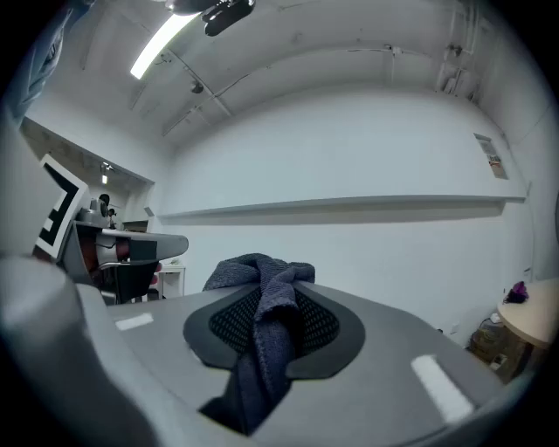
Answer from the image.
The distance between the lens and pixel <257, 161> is 124 cm.
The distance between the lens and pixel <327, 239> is 98 cm.
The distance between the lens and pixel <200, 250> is 149 cm.
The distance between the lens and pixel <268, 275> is 10 cm.
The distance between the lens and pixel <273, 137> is 124 cm.
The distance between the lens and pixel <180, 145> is 239 cm.
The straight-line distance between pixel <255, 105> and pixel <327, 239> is 214 cm.
